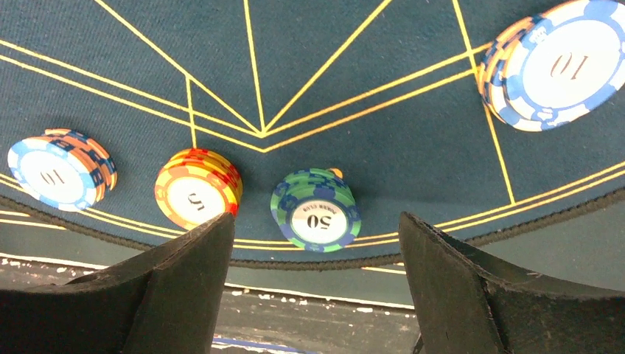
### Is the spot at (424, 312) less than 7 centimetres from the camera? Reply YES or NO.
NO

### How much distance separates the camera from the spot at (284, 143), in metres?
about 0.151 metres

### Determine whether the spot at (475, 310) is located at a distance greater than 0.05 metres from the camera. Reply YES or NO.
YES

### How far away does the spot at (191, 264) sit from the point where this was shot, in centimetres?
about 10.2 centimetres

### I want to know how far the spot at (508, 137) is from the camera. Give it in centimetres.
about 14.0 centimetres

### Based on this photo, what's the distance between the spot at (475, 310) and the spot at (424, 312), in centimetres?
about 4.1 centimetres

